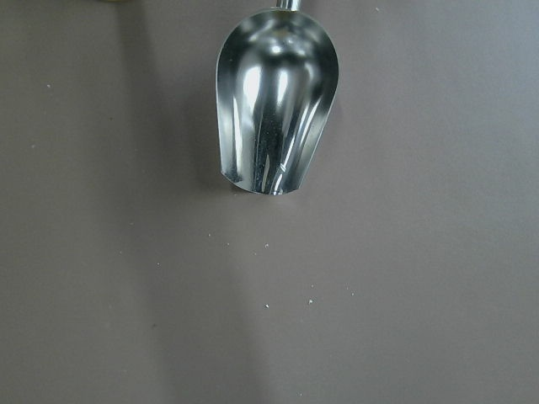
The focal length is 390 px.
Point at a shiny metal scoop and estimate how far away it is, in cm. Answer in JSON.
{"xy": [278, 65], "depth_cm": 32.0}
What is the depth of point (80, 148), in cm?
35.6
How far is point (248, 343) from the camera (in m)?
0.357
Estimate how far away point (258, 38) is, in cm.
30.7
